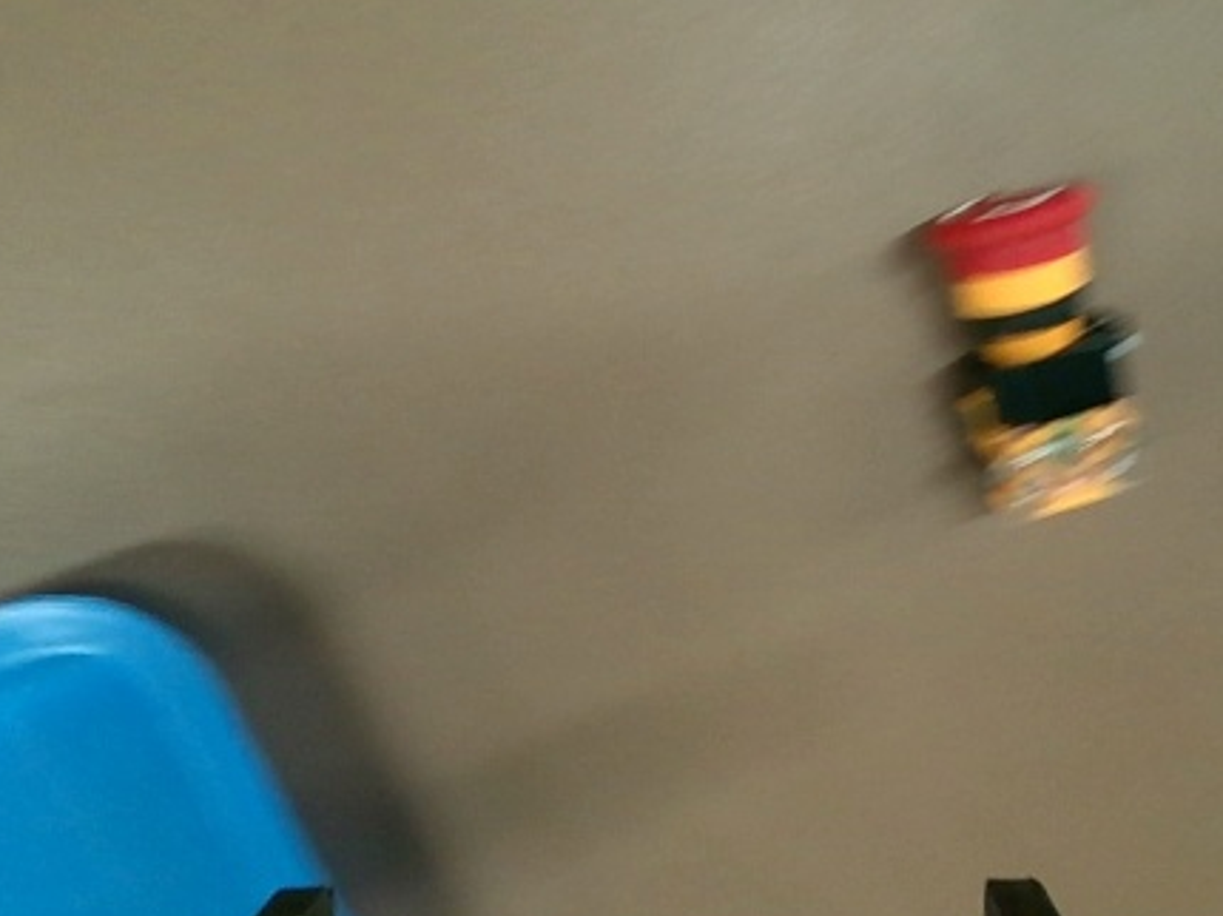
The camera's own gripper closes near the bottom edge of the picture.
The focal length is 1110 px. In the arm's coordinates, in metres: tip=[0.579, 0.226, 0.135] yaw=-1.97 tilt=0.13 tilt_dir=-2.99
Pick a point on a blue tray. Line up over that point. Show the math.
Blue tray: pixel (55, 823)
Spot straight below the gripper: (653, 607)
Offset right in the image ≈ -0.162 m
Offset up in the image ≈ -0.053 m
Image right, in the arm's axes = (cos(yaw), sin(yaw)) = (cos(-1.97), sin(-1.97)) = (-0.389, -0.921)
Image up, in the arm's axes = (-sin(yaw), cos(yaw)) = (0.921, -0.389)
Move = offset right × image right + offset up × image up = -0.162 × (-0.389, -0.921) + (-0.053) × (0.921, -0.389) = (0.014, 0.170) m
Goal = tip + move = (0.579, 0.226) + (0.014, 0.170) = (0.593, 0.396) m
Length of the move = √(0.014² + 0.170²) = 0.171 m
Lined up before the move (within 0.02 m)? 0.171 ≥ 0.02, so no
